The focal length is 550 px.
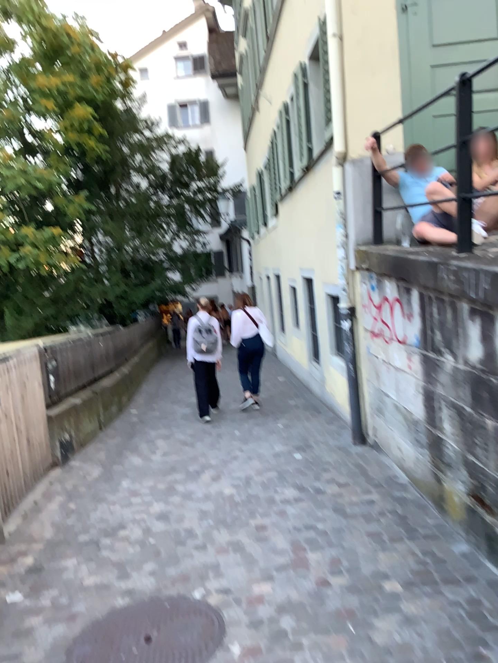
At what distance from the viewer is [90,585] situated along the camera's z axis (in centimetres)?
313

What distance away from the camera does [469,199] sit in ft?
9.96

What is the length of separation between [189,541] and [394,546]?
1.29 meters

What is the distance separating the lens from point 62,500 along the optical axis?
4.64 meters

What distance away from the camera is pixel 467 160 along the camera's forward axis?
3.07m

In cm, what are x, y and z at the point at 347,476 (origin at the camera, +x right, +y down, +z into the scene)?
(81, 123, 446)

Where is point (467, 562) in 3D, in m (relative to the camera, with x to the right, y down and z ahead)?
(1.15, 1.25, 2.90)

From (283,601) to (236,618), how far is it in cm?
25

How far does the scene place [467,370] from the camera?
9.57ft

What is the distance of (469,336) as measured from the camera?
2846 mm

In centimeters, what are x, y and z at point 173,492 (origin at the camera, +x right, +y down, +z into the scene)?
(-61, 139, 456)

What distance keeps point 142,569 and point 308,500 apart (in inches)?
53.0

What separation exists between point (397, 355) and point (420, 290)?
796 mm

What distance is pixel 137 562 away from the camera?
11.0 feet

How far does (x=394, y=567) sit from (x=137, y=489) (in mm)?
2486

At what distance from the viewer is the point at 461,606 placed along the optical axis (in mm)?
2545

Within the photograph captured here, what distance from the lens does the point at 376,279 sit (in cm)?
451
